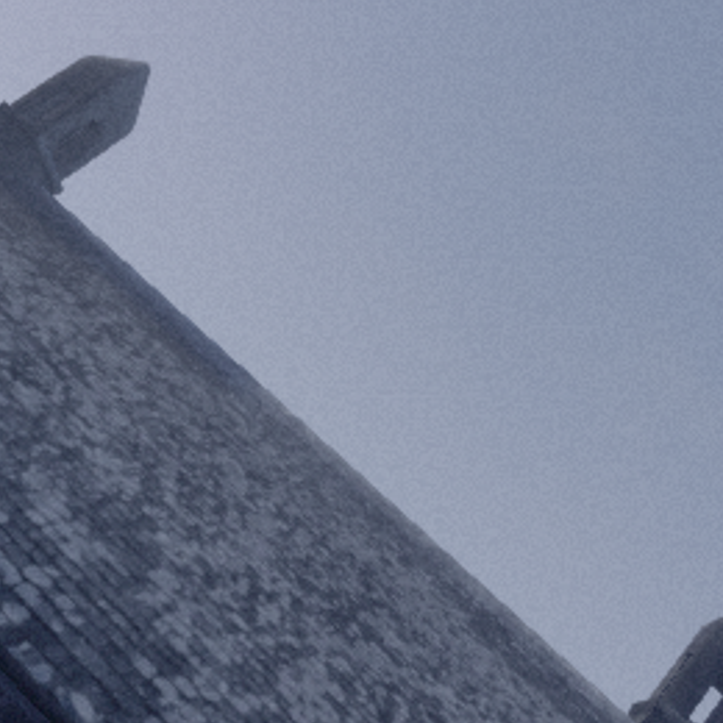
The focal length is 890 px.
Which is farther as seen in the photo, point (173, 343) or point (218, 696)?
point (173, 343)

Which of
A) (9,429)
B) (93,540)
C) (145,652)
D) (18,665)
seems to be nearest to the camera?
(18,665)

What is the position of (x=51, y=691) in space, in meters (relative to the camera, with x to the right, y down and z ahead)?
(-3.45, 3.71, 9.84)

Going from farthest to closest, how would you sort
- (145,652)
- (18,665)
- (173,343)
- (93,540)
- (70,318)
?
(173,343) → (70,318) → (93,540) → (145,652) → (18,665)

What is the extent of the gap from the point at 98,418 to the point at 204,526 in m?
2.59

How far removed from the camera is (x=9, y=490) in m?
12.1

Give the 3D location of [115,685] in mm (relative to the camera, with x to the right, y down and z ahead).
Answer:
(-2897, 3860, 10404)

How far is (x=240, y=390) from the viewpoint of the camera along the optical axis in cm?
1842

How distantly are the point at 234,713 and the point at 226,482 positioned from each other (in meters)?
4.87

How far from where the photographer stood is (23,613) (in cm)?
1056

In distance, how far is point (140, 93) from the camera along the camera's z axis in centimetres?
2248

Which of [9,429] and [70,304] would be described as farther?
[70,304]

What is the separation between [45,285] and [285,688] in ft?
30.7

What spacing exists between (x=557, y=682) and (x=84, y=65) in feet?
56.5

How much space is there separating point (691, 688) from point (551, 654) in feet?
9.12

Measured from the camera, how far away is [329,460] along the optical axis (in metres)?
18.1

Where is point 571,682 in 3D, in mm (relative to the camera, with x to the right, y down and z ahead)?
(3972, 6097, 16274)

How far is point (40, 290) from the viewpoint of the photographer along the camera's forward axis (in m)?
17.0

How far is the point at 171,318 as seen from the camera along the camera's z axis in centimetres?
1927

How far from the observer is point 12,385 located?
46.3ft

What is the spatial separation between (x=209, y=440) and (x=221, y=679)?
18.0 feet

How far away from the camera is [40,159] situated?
2082 cm

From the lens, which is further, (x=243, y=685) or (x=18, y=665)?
(x=243, y=685)
